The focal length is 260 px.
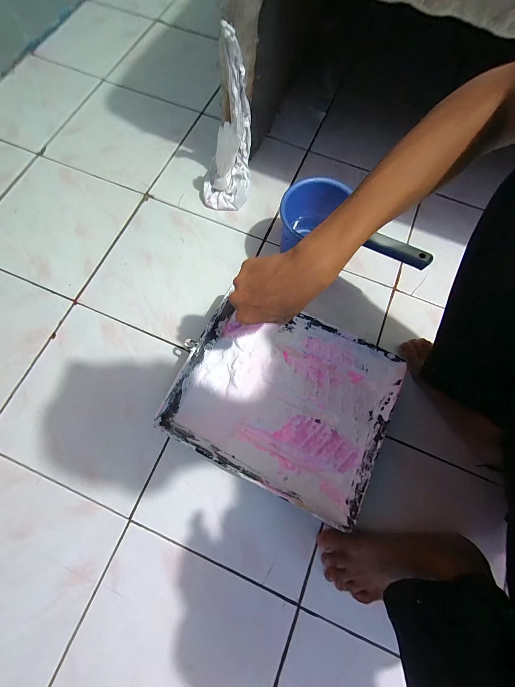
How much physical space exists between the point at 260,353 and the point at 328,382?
5.35 inches

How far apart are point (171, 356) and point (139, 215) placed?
0.344 meters

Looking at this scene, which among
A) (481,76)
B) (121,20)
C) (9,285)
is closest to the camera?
(481,76)

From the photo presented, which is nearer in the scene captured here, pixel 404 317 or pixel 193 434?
pixel 193 434

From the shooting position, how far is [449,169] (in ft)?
0.887

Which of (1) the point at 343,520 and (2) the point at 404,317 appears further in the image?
(2) the point at 404,317

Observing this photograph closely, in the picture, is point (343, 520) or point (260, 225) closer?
point (343, 520)

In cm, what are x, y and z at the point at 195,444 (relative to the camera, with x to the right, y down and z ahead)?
(-9.9, 16.1, 40.4)

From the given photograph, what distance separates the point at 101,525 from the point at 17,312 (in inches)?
17.02

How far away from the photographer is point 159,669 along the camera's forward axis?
356 mm

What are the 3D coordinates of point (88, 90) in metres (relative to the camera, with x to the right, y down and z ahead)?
(-0.441, -0.658, 0.668)

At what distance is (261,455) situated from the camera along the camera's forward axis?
1.417ft

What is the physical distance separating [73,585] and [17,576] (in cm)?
8.7

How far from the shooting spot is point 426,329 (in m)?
0.553

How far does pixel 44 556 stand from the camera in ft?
1.272

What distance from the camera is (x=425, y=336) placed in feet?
1.785

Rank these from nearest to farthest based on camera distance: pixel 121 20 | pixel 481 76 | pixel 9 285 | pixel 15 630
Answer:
pixel 481 76 < pixel 15 630 < pixel 9 285 < pixel 121 20

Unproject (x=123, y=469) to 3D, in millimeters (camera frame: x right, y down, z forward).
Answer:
(-237, 223, 442)

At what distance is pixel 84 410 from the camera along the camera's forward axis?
0.463 meters

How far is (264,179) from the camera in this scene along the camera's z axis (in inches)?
24.96

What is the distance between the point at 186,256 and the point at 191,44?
0.677 m

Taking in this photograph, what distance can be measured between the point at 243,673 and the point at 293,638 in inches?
3.36

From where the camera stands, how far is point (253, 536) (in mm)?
420
